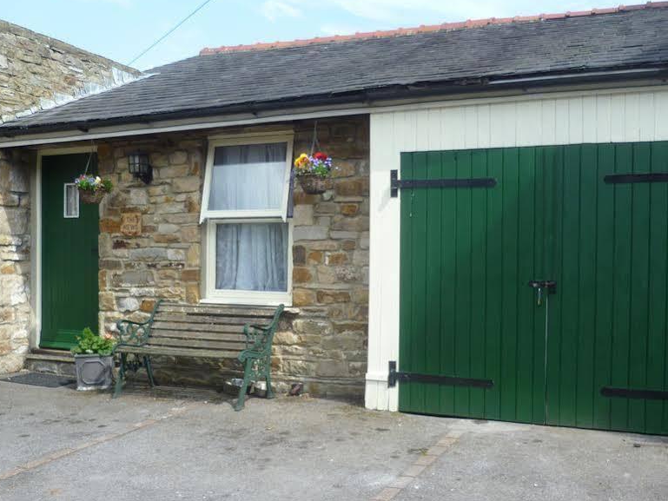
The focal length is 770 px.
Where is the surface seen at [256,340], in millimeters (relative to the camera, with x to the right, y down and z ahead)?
(-717, 838, 7088)

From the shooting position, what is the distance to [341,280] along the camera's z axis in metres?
7.16

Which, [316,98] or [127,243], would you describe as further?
[127,243]

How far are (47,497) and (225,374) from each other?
321cm

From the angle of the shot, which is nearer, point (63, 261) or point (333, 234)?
point (333, 234)

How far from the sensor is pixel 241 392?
679 cm

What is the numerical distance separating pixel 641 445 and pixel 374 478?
6.61 ft

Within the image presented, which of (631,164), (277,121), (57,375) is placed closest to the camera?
(631,164)

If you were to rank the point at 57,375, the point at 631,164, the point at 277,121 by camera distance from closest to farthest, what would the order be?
the point at 631,164
the point at 277,121
the point at 57,375

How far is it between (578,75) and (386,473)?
10.5 ft

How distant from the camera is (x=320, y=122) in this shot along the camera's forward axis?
7.25m

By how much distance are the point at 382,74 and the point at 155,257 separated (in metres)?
3.01

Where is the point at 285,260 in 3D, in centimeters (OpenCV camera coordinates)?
(-49, 10, 765)

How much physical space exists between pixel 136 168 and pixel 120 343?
1.82 m

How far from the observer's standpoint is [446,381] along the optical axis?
20.6 ft

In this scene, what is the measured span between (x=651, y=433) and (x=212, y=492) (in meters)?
3.27

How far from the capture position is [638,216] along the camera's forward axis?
5.77 metres

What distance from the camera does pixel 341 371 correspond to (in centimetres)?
715

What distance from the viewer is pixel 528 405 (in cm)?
604

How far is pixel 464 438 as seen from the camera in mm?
5732

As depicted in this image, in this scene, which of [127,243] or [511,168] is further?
[127,243]

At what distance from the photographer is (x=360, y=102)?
6621 millimetres

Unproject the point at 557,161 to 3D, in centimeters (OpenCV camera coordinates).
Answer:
(171, -68, 601)
